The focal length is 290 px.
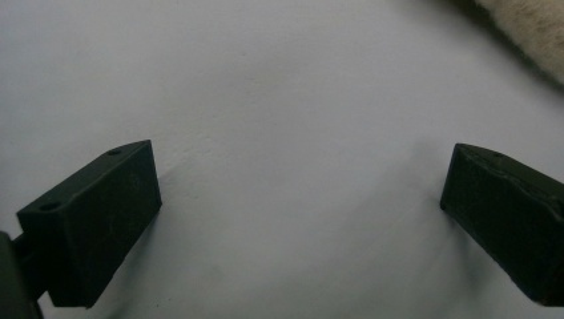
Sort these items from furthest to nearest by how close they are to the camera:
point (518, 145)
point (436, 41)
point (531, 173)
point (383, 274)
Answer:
point (436, 41) > point (518, 145) > point (383, 274) > point (531, 173)

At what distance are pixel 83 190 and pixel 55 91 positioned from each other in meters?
0.081

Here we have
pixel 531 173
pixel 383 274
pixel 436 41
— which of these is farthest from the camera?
pixel 436 41

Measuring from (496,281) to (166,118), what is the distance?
124mm

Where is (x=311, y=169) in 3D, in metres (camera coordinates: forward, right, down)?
(0.103, 0.011, 0.003)

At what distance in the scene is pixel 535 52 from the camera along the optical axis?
12.2 cm

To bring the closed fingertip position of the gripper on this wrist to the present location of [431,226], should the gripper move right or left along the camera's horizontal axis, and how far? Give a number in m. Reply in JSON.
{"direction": "right", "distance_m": 0.040}

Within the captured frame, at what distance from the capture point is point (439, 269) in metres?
0.090

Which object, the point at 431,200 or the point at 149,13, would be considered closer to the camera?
the point at 431,200

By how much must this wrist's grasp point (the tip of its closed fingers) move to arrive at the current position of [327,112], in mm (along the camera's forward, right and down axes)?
(1, 8, -20)

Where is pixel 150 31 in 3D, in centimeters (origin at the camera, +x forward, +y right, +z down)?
(12.7, -5.8, -5.7)

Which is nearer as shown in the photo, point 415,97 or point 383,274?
point 383,274

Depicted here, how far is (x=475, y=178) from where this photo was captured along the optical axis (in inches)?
2.86

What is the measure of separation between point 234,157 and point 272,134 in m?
0.016

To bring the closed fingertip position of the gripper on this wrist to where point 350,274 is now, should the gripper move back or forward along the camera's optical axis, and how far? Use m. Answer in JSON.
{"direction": "back", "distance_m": 0.023}

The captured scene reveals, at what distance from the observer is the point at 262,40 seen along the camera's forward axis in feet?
0.417

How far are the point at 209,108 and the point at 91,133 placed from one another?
0.044 metres

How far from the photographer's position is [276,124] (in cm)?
11.0

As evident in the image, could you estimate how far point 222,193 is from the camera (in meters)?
0.098

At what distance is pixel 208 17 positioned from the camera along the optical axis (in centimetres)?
13.1

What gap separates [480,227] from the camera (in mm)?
72

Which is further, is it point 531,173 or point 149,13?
point 149,13

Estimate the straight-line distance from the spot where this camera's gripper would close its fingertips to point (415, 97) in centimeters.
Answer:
5.3

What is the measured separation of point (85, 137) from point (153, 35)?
0.053 meters

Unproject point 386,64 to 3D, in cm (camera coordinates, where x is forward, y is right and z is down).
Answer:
(12.4, 4.5, -4.1)

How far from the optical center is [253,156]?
104 millimetres

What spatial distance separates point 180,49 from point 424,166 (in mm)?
109
